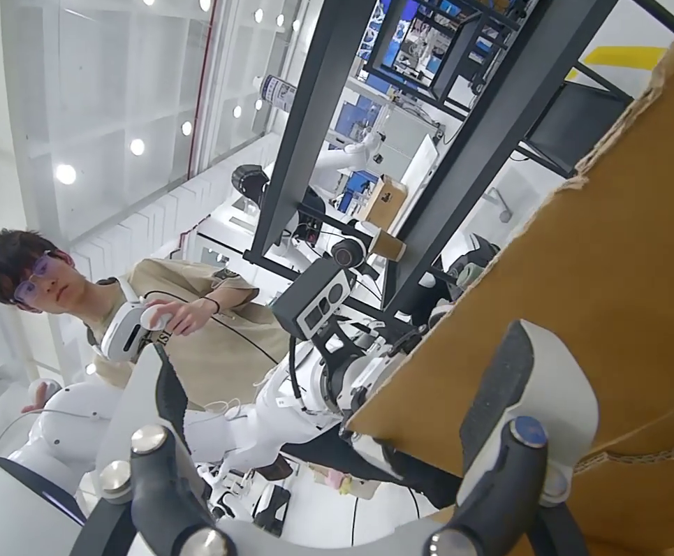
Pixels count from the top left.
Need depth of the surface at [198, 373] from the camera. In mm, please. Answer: I'd say 775 mm.
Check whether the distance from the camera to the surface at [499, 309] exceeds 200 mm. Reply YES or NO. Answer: NO
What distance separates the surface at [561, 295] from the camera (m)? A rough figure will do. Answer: Depth: 0.13 m.
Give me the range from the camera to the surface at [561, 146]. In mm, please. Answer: Roughly 1264 mm from the viewpoint.
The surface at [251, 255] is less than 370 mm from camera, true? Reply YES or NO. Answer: NO
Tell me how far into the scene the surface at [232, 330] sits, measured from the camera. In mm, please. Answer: The surface at [232, 330] sits about 824 mm away.
